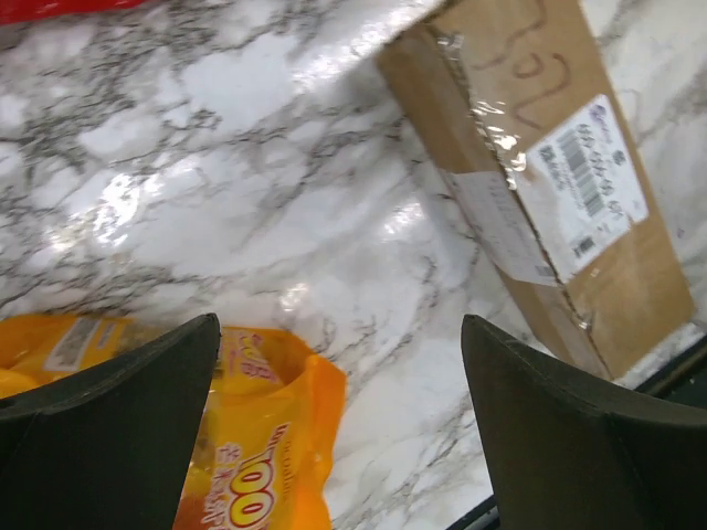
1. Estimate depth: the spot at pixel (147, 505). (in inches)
Roughly 3.9in
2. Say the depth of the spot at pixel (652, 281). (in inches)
Roughly 9.9in
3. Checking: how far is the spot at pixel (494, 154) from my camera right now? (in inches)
Roughly 8.0in
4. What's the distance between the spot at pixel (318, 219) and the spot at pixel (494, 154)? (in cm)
Roughly 10.7cm
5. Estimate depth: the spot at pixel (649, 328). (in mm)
Roughly 258mm
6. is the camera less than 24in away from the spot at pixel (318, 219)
Yes
